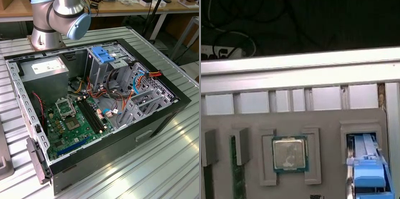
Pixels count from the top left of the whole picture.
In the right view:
How far from the grey holder tray seen at (331, 122) is the processor chip seen at (289, 153)? -> 5.4 cm
What is the direct line distance between pixel (275, 12) and pixel (383, 16)? -> 43.3 cm
How far away does the grey holder tray seen at (331, 122) sit from the point where this was shot? -> 30.1 cm
Checking: how far is pixel (290, 140) from my camera right now? -> 29.8 cm
Which is more close to camera, pixel (383, 16) or the processor chip seen at (289, 153)? -> the processor chip seen at (289, 153)
I want to know how far pixel (325, 146) is from the camera. -> 30.2 cm
From the camera, how far is pixel (361, 19)? -> 110.6 cm
